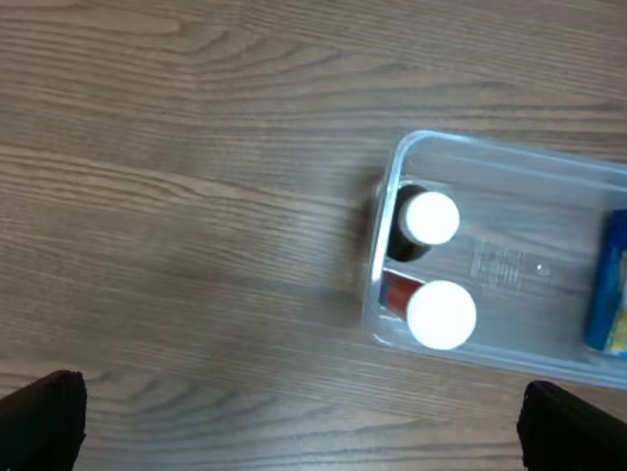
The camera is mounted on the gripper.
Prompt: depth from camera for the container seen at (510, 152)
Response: 35.9cm, roughly.

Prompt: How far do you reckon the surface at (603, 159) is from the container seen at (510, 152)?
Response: Straight line: 9.4cm.

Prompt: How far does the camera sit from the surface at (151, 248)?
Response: Around 35.6cm.

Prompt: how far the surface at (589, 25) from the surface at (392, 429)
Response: Just about 37.5cm.

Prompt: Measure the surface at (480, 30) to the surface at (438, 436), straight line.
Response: ~33.6cm

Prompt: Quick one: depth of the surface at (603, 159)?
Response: Estimated at 38.5cm.

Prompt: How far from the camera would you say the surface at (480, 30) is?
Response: I'd estimate 38.1cm.

